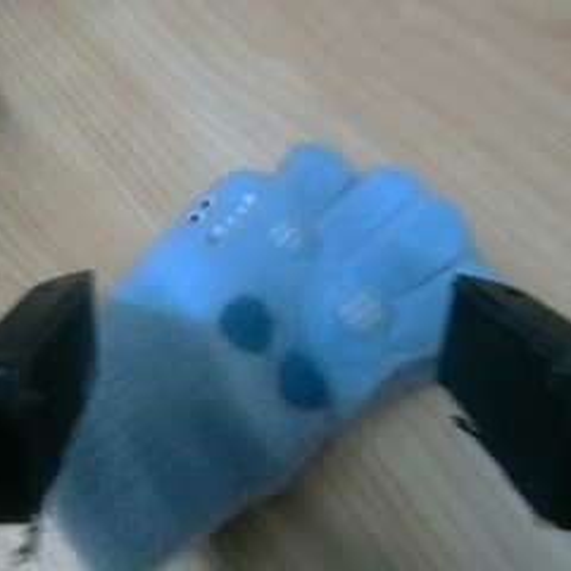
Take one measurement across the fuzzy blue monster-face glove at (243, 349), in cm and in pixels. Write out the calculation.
Physical size ≈ 6.9 cm
Endpoints: (161, 240), (316, 445)
Size in pixels = √((316 - 161)² + (445 - 240)²) = 257 px
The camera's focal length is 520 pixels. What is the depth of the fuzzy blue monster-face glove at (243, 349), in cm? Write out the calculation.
Depth = focal length × physical size / size in pixels = 520 × 6.9 / 257 = 14.0 cm
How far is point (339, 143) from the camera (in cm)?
17.6
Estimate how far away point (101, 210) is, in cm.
17.3
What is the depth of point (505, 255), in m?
0.156
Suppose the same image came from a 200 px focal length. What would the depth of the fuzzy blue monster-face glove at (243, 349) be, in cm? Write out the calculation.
Depth = focal length × physical size / size in pixels = 200 × 6.9 / 257 = 5.4 cm
